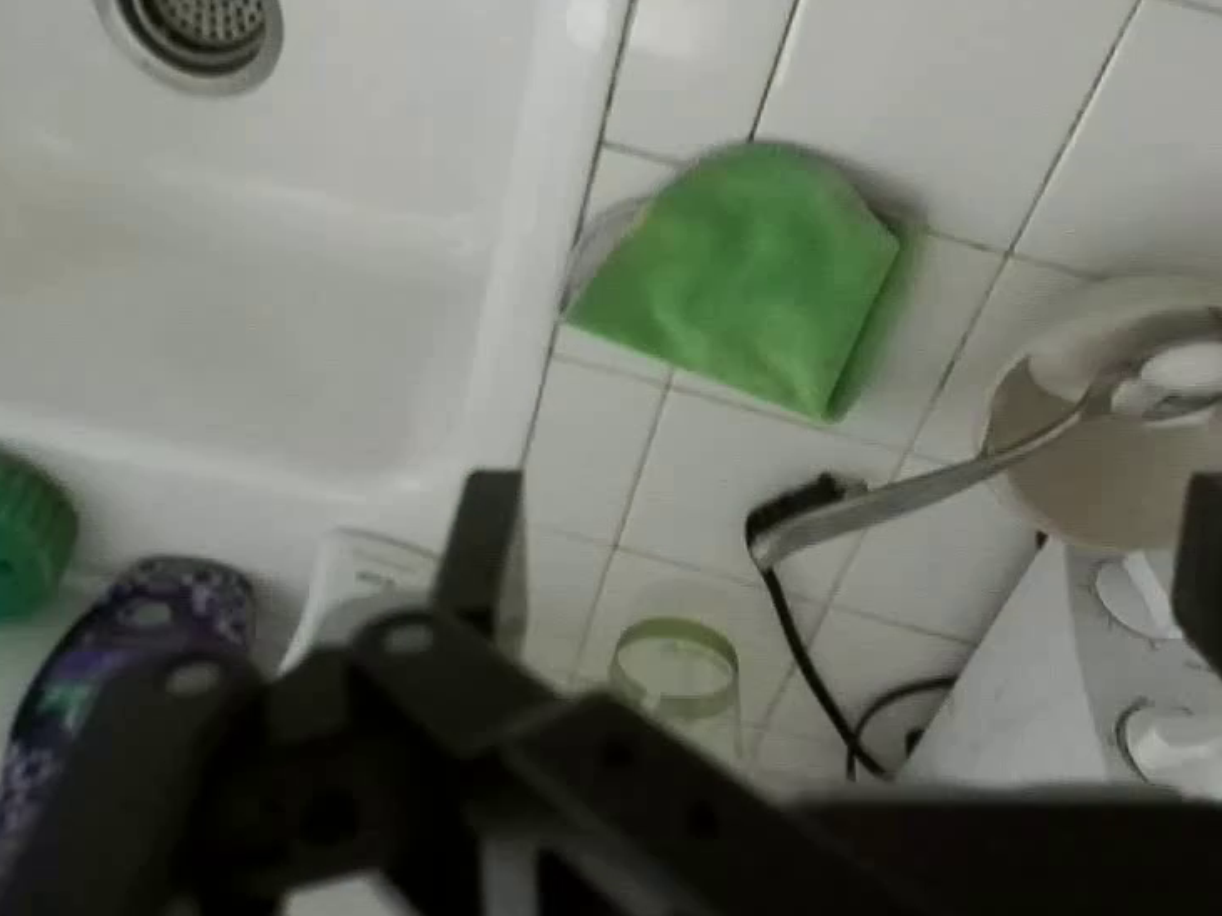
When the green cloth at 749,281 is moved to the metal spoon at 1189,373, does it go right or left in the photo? right
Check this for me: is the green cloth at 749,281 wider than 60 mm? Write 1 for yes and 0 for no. 1
